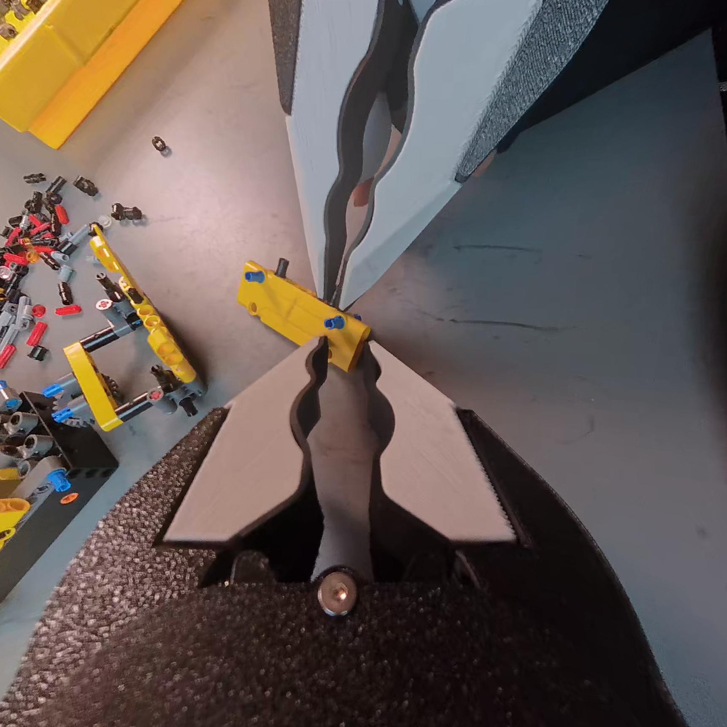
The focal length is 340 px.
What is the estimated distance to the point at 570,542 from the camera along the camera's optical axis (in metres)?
0.064

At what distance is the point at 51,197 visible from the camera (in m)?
0.232

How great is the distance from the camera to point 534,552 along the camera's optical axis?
62 mm

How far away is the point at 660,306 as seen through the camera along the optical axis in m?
0.140

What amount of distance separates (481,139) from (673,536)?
0.464ft

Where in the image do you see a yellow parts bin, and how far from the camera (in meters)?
[30, 39], 0.207 meters

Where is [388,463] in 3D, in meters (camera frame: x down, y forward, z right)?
(0.024, 0.078, 0.006)

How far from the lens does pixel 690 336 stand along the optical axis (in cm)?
13.4

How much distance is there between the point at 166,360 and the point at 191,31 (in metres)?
0.274

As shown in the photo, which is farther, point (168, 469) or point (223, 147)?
point (223, 147)

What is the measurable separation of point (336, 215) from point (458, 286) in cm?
6.4

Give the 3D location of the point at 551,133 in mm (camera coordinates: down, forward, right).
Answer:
(-108, 171, 88)

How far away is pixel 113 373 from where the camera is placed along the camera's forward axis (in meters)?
0.184

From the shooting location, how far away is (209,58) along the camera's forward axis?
0.246 metres

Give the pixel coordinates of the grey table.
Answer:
(534, 389)

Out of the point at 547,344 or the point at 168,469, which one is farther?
the point at 547,344

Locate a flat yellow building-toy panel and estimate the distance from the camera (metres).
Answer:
(289, 308), 0.159 metres

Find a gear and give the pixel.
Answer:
(112, 387)

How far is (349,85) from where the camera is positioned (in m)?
0.106

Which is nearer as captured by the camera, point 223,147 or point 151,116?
point 223,147

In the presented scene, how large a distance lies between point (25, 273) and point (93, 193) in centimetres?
7.2
